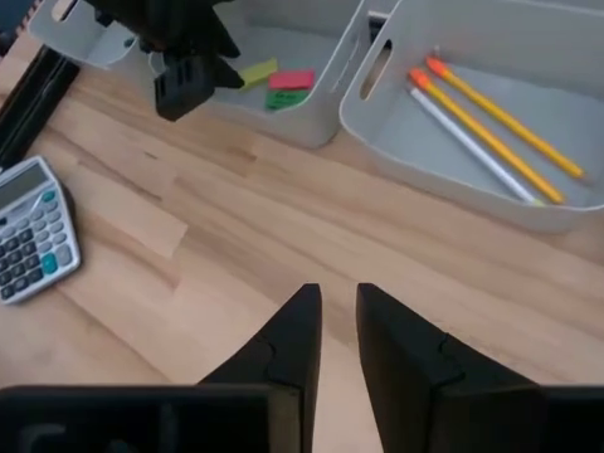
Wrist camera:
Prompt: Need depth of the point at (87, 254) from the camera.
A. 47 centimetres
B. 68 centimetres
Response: A

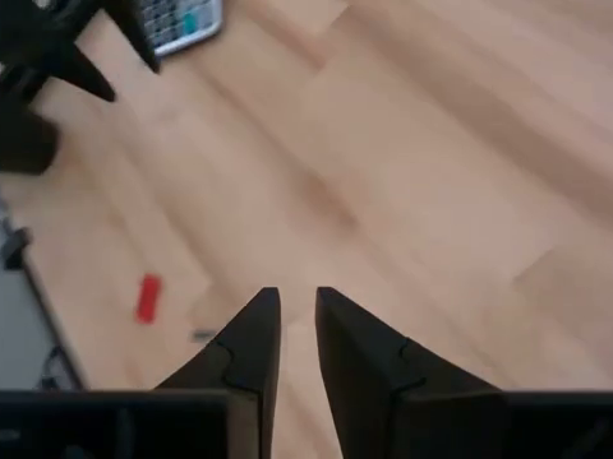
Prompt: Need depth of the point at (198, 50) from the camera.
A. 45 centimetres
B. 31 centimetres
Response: A

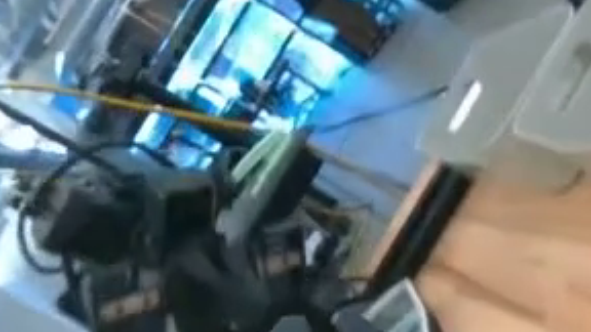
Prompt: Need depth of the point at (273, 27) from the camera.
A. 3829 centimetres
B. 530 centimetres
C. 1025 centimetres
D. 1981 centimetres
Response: B

